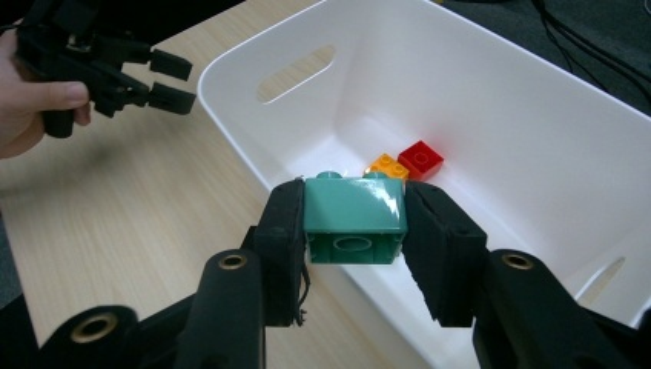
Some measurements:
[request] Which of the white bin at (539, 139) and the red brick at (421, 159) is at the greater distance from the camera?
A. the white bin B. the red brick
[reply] B.
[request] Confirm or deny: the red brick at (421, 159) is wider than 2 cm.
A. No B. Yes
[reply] B.
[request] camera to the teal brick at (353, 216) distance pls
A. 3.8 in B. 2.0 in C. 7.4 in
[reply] A.
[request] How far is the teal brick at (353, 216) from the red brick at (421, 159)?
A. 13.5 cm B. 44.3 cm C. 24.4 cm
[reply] C.
